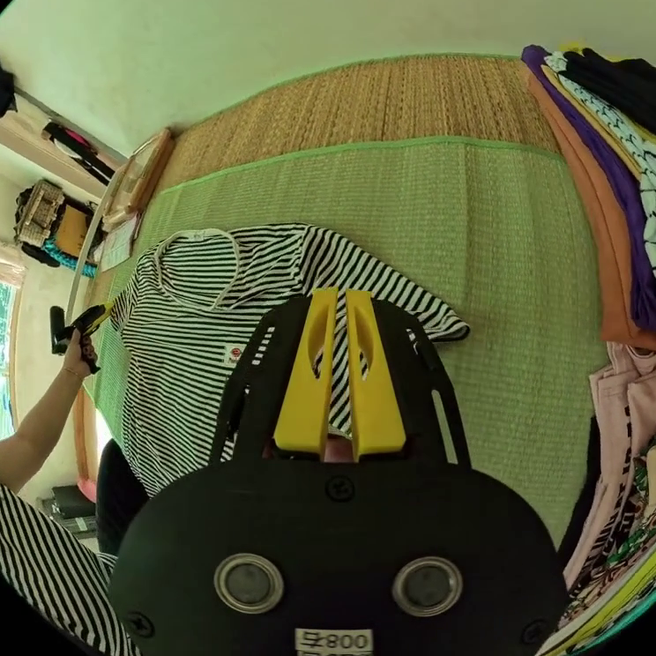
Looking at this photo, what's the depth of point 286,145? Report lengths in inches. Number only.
16.2
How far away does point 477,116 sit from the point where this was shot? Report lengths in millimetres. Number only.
253
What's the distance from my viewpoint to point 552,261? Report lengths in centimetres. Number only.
20.8
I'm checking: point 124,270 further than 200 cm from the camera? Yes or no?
no
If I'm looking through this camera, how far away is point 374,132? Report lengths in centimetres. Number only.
32.9
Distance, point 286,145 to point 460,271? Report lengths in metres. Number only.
0.422
